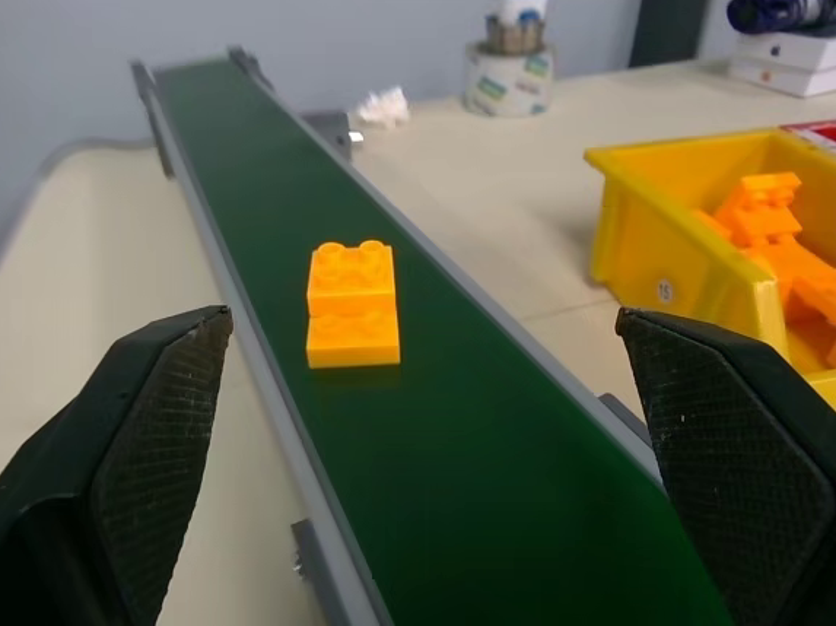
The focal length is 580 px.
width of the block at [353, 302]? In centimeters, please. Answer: 2.9 centimeters.
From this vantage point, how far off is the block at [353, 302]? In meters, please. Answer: 0.186 meters.
